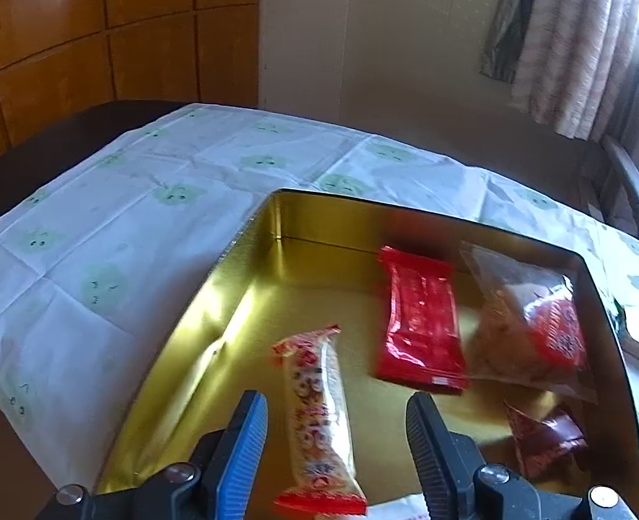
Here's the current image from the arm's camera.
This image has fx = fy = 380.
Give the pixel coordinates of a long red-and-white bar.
(319,425)
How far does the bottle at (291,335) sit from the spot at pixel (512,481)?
no bottle visible
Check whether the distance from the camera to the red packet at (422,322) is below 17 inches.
yes
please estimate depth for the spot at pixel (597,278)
13.3 inches
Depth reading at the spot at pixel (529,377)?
8.4 inches
